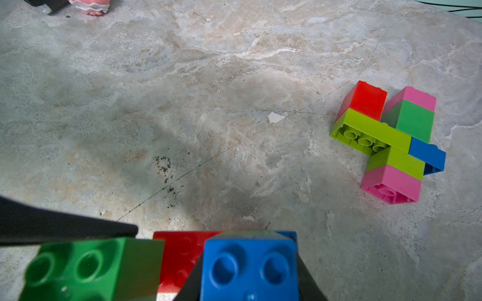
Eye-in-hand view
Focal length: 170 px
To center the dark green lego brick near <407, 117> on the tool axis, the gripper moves 0.173 m to the right and 0.034 m up.
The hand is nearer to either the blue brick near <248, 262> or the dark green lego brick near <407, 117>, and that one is the blue brick.
